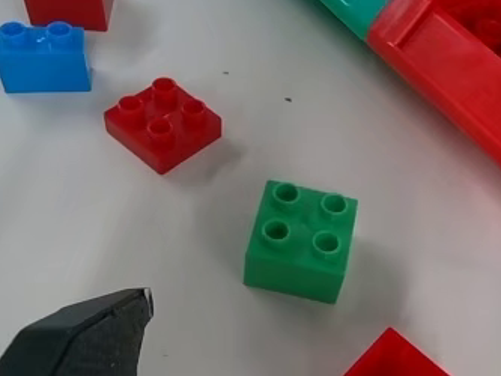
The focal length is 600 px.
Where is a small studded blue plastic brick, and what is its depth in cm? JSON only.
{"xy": [38, 59], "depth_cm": 22.1}
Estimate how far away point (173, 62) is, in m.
0.258
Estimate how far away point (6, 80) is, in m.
0.226
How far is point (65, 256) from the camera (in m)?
0.202
